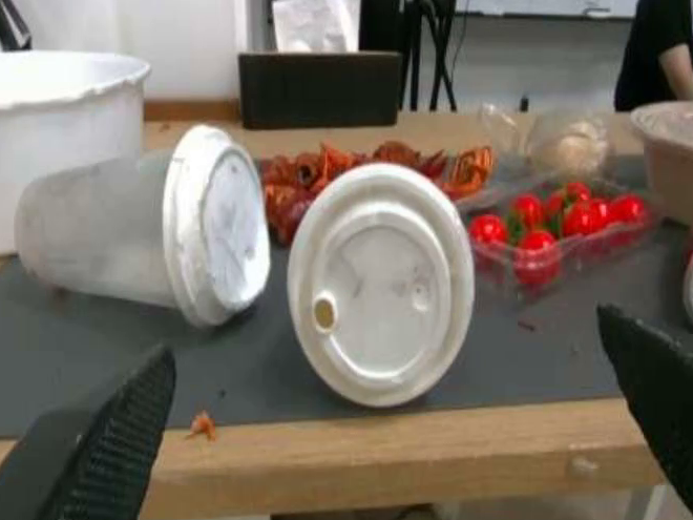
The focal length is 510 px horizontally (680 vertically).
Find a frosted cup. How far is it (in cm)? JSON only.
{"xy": [164, 227], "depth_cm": 26.6}
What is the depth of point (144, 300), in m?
0.31
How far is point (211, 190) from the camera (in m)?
0.28
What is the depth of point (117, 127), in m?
0.41
